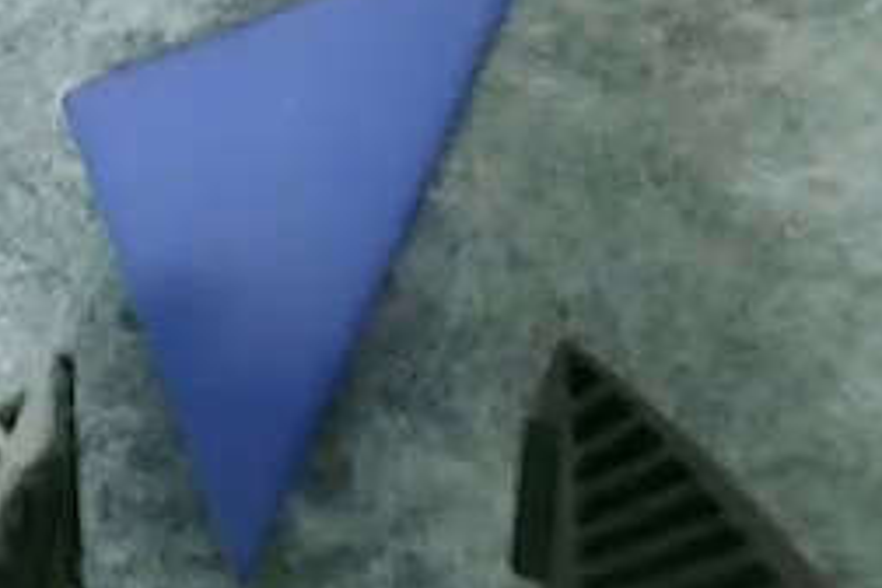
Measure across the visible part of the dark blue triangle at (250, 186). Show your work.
Actual span ≈ 3.0 cm
Edge pixels: (63, 102), (401, 254)
Apparent span = √((401 - 63)² + (254 - 102)²) = 371 px
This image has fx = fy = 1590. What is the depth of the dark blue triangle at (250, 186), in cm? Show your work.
Distance from the camera = focal length × actual span / apparent span = 1590 × 3.0 / 371 = 12.9 cm
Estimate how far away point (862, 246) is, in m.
0.13
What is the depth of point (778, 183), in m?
0.13
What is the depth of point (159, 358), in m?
0.13
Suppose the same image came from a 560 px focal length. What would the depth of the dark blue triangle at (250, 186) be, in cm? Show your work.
Distance from the camera = focal length × actual span / apparent span = 560 × 3.0 / 371 = 4.5 cm
